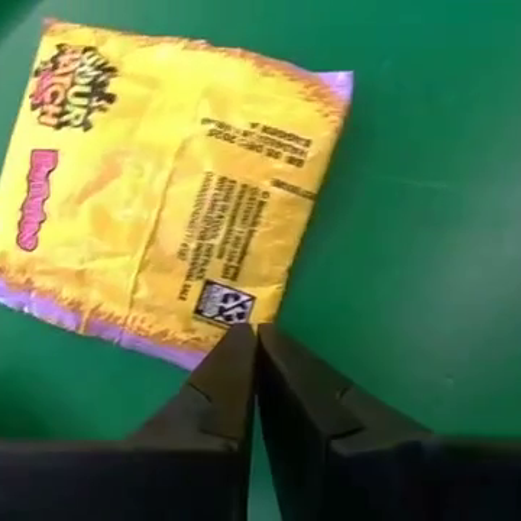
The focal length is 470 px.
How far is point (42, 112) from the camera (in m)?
0.11
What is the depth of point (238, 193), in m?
0.10
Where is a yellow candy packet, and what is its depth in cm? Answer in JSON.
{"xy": [174, 136], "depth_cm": 10.6}
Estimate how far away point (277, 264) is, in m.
0.11
